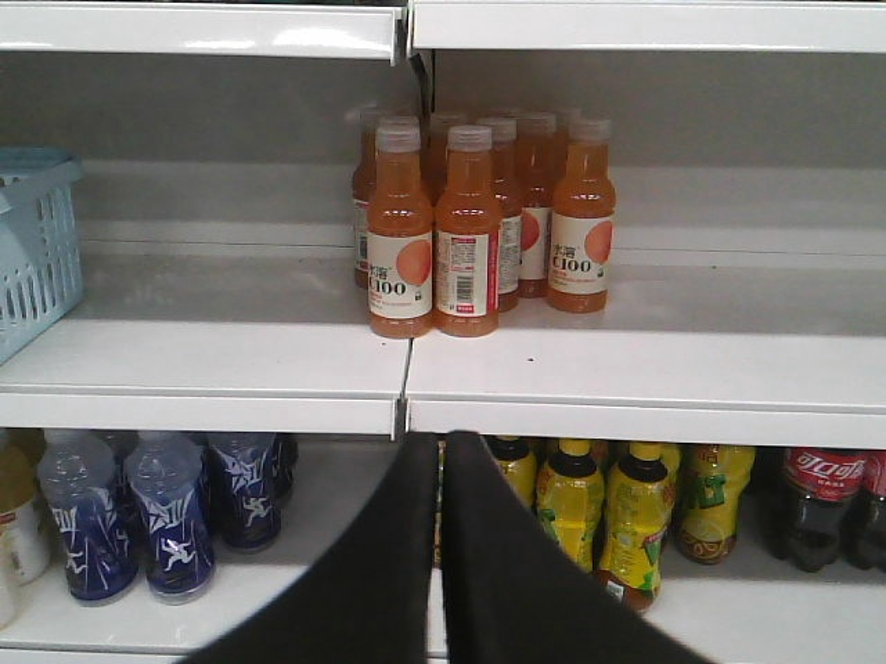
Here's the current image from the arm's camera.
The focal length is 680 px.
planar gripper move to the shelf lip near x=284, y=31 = Left by 0.097 m and up by 0.080 m.
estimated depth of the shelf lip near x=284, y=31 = 0.448 m.
